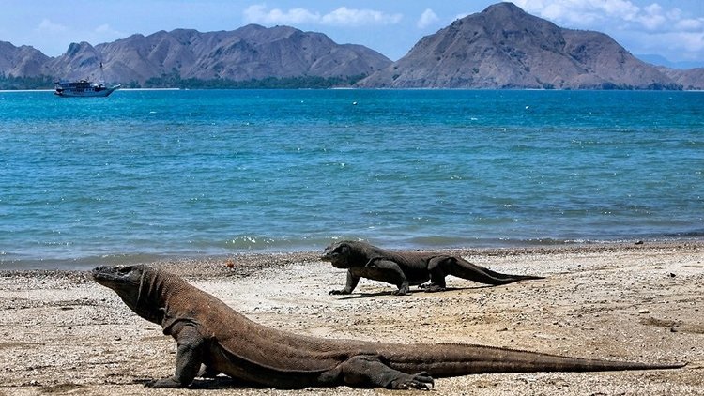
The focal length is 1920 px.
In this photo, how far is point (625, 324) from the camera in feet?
61.3

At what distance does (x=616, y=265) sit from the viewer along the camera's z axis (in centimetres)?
2824

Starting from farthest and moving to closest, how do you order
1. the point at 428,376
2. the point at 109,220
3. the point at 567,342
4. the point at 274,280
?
1. the point at 109,220
2. the point at 274,280
3. the point at 567,342
4. the point at 428,376

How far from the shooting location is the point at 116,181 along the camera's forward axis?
6048 cm

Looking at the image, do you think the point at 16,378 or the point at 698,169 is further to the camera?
the point at 698,169

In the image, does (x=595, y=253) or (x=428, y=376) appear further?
(x=595, y=253)

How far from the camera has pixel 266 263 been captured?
32.1m

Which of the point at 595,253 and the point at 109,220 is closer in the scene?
the point at 595,253

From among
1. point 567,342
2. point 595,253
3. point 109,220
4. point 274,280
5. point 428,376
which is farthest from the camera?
point 109,220

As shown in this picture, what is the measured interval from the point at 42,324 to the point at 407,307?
426cm

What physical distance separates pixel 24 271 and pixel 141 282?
16.8m

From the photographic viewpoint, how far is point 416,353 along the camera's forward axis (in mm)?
14872

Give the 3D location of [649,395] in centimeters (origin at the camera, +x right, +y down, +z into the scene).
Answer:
(215, 143, 1389)

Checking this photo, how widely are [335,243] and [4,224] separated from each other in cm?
1895

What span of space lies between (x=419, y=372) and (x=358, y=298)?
9.46 m

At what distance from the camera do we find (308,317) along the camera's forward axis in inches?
832

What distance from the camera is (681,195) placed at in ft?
175

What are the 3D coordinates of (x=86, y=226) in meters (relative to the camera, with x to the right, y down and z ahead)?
(-5.82, 0.63, 42.07)

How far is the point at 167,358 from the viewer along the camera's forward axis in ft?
55.7

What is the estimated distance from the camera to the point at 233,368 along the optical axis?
1466 cm

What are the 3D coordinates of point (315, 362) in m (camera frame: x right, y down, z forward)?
(-0.27, 1.25, 14.55)

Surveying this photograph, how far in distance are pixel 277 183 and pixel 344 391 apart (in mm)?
45010

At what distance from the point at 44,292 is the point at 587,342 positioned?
1091 centimetres
